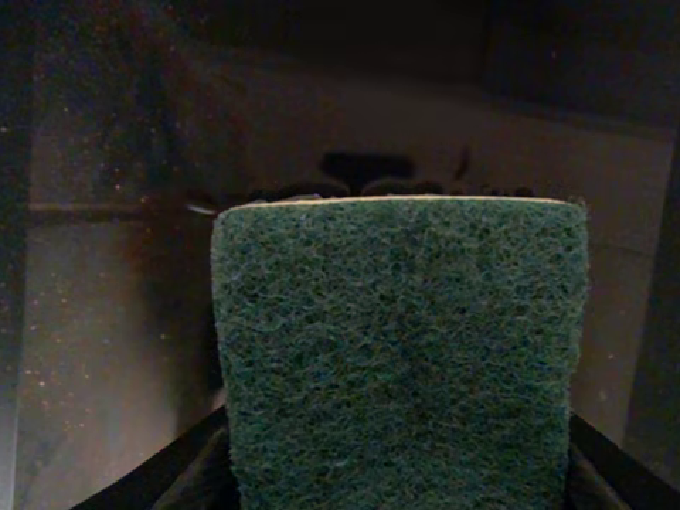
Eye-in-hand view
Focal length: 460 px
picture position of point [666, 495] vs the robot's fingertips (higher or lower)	Lower.
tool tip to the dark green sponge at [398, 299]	3.9 centimeters.
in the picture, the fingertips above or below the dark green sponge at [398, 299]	Below.
